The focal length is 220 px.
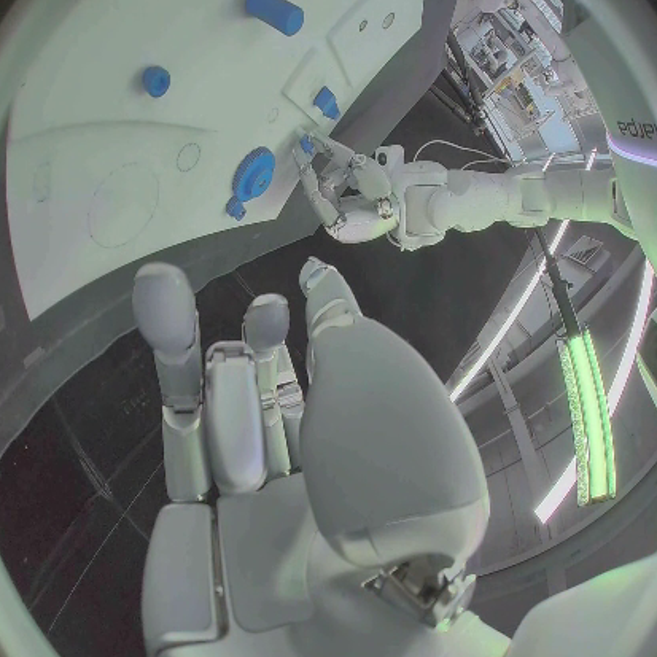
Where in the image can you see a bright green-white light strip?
[589, 409]

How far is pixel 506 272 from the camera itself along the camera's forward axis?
81.8cm

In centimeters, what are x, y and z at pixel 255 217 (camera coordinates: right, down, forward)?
(-12.5, -15.5, 34.2)

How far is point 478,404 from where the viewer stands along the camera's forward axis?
7.537ft

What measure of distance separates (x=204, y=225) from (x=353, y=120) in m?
0.325

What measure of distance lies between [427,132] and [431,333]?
71.0cm

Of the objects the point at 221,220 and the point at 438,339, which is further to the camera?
the point at 438,339

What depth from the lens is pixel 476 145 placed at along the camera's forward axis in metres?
0.539

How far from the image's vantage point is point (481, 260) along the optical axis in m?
0.824

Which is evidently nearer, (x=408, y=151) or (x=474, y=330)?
(x=408, y=151)

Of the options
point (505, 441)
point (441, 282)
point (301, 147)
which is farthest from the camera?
point (505, 441)

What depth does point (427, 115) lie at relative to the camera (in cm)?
54.8

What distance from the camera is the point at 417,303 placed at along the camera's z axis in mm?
943

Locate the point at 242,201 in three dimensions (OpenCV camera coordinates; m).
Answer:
(-0.109, -0.131, 0.246)

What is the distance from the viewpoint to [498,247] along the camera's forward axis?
2.587 feet

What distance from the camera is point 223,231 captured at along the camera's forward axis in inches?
11.24

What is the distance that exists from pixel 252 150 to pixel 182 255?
0.441 feet

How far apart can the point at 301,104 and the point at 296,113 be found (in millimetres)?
17
